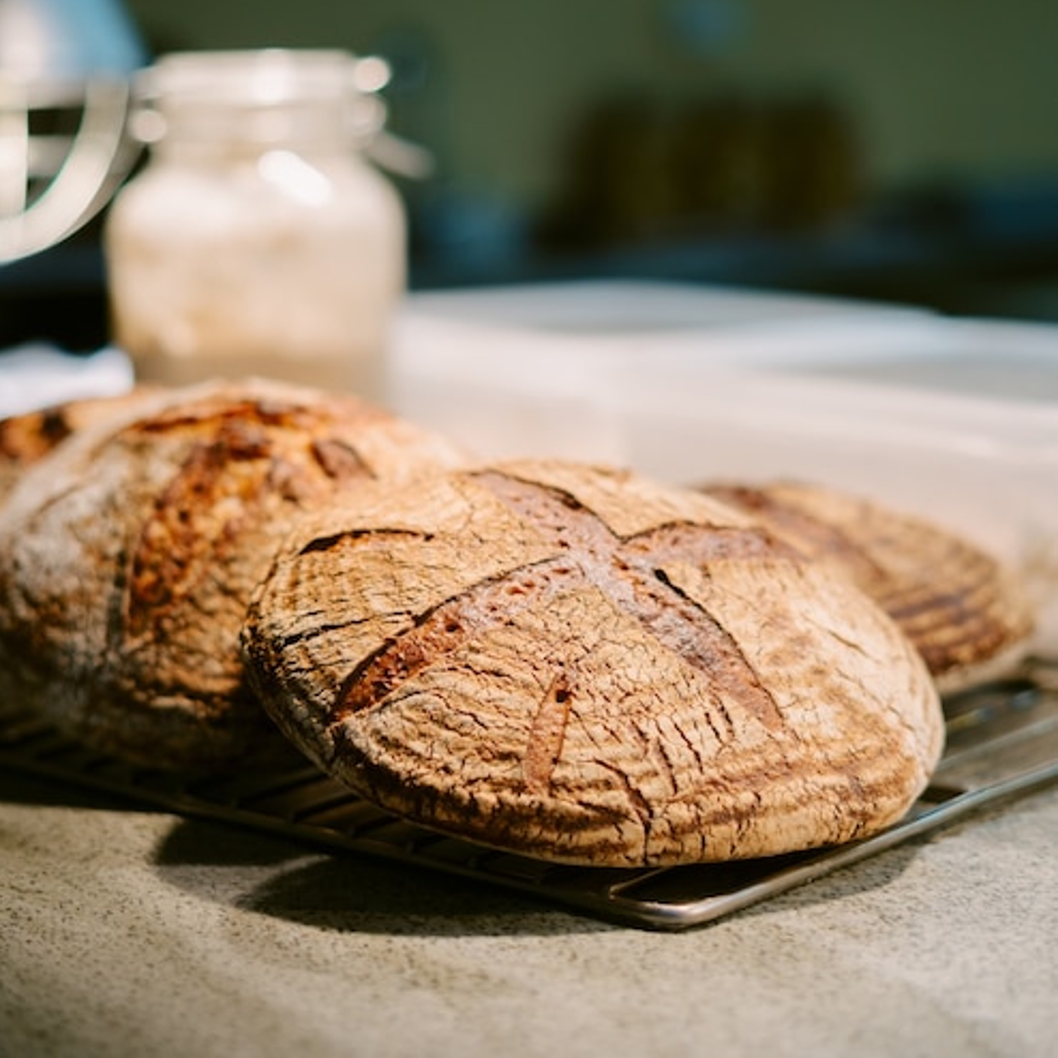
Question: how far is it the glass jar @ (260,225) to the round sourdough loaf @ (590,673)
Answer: Close to 17.6 inches.

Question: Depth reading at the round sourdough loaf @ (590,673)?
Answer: Approximately 35.7 inches.

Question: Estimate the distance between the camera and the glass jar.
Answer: About 51.0 inches.

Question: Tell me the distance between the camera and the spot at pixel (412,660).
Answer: I'd say 36.0 inches.

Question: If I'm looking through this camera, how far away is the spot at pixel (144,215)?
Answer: Depth: 51.6 inches.

